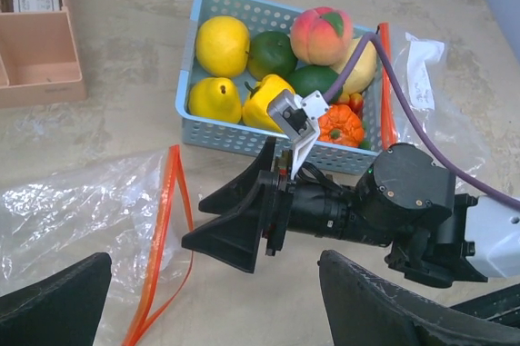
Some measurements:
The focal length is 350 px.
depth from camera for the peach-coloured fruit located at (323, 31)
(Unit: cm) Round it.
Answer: Roughly 44 cm
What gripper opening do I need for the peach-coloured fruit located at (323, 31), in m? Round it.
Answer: Roughly 0.08 m
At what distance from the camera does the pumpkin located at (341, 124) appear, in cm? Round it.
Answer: Roughly 47 cm
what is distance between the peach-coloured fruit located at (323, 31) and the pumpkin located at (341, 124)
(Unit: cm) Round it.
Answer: Roughly 12 cm
